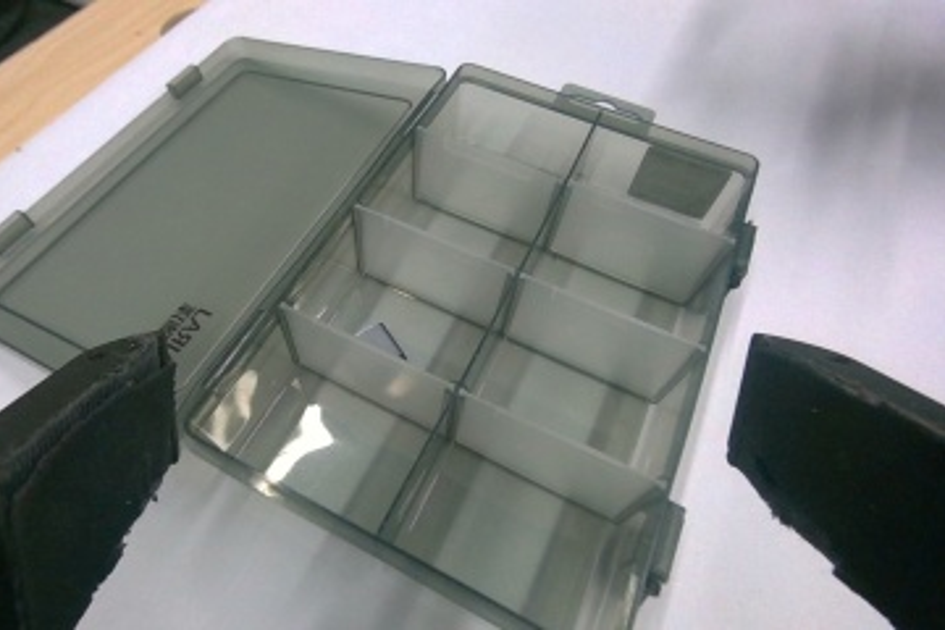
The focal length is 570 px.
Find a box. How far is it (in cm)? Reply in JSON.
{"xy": [631, 434], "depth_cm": 20.6}
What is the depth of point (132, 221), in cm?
25.6
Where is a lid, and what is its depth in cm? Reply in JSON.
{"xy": [198, 224], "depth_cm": 25.6}
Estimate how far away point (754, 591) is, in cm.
18.0
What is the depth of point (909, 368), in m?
0.222
